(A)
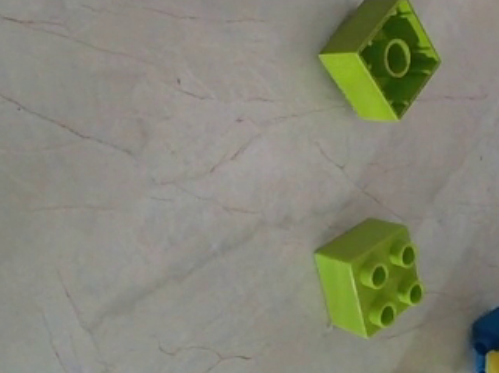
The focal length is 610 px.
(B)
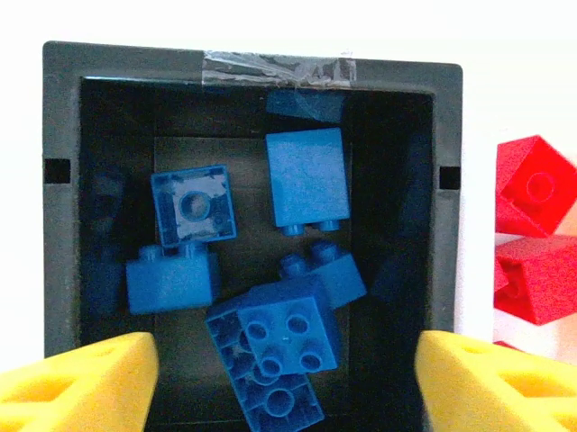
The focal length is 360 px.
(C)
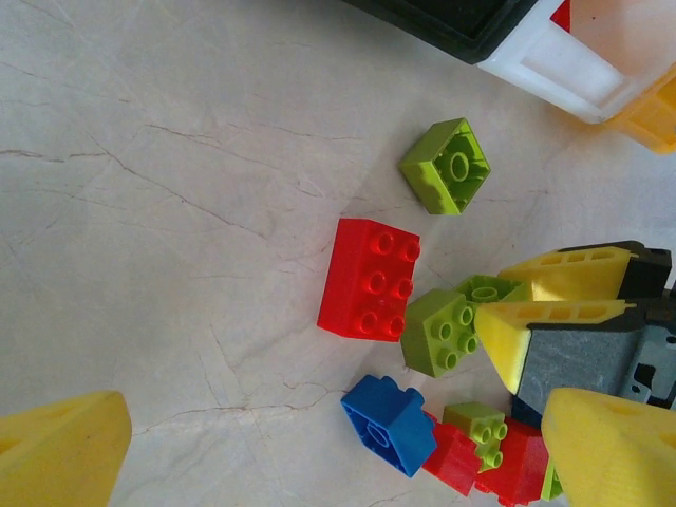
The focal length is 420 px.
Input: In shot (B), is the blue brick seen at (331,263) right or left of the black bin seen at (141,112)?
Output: right
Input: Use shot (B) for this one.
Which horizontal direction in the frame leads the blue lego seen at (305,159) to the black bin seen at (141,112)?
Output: left
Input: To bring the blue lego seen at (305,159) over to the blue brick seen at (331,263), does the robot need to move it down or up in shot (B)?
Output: down
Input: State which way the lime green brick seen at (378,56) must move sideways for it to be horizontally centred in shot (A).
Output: left
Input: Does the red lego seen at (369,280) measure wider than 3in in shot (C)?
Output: no
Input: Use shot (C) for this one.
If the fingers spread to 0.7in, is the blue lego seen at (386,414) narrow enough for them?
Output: no
